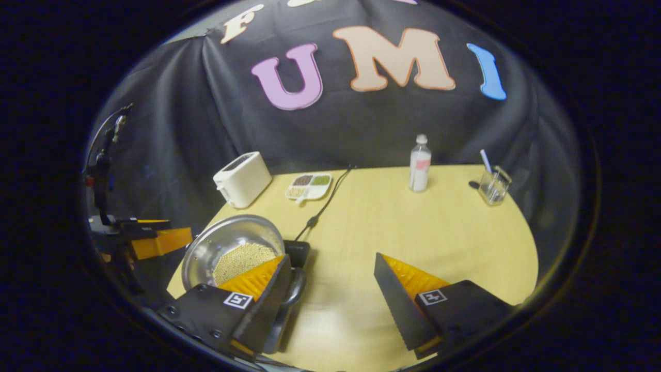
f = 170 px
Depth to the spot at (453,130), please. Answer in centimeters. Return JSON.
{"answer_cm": 45.9}
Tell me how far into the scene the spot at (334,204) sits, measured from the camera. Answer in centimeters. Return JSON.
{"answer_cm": 53.0}
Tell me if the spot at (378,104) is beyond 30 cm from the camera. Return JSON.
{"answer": true}
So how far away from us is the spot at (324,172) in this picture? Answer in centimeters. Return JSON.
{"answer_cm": 71.9}
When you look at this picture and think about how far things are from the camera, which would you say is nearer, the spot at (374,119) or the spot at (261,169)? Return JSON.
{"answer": "spot at (374,119)"}
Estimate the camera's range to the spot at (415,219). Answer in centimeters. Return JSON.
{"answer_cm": 40.9}
